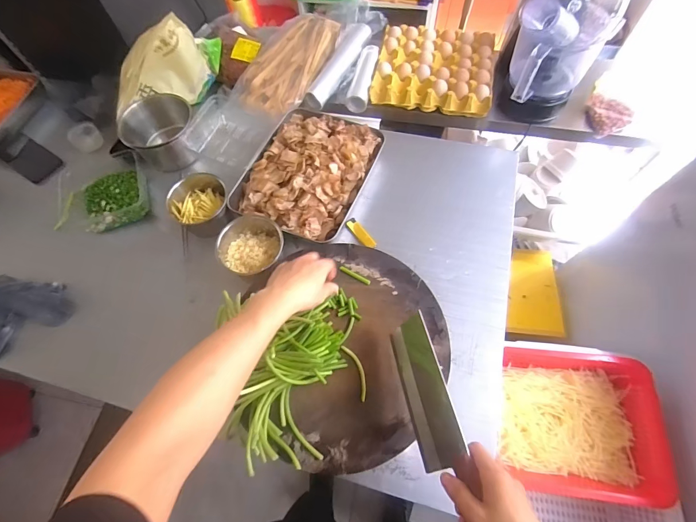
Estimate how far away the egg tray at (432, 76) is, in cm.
90.5
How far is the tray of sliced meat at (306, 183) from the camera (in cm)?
71.4
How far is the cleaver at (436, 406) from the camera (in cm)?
41.6
